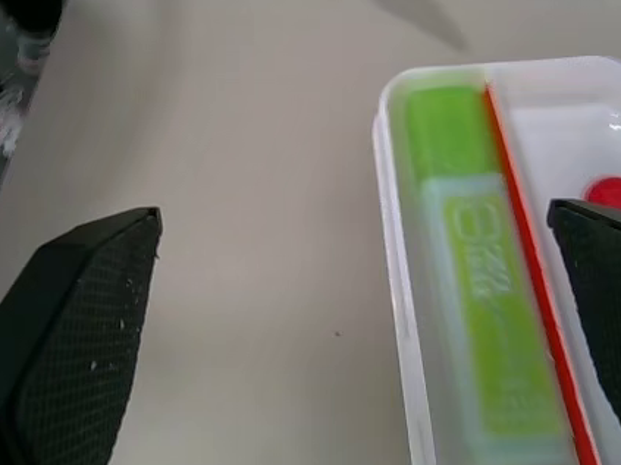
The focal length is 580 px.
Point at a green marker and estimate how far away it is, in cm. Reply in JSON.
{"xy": [511, 407], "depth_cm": 13.6}
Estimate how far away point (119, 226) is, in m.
0.085
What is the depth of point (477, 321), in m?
0.147
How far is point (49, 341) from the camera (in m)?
0.060
